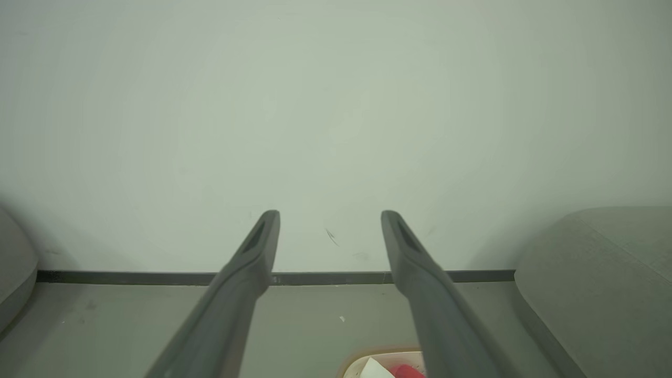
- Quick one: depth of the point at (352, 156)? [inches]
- About 22.3 inches.
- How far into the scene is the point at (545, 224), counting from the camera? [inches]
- It's 26.7 inches away.
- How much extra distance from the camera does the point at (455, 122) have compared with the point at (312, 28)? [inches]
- Looks like 3.4 inches.
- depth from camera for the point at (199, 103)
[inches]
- Somewhere near 19.8 inches.
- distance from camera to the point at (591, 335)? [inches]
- Roughly 16.7 inches from the viewpoint.
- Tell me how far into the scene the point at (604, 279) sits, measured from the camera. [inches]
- Its depth is about 16.6 inches.
